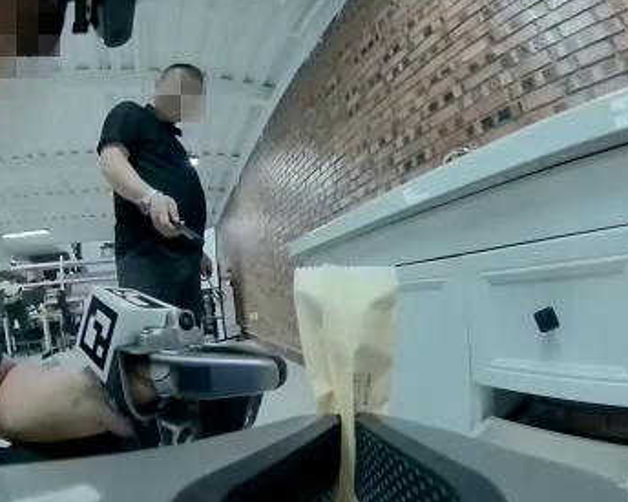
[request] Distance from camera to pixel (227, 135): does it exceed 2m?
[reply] Yes.
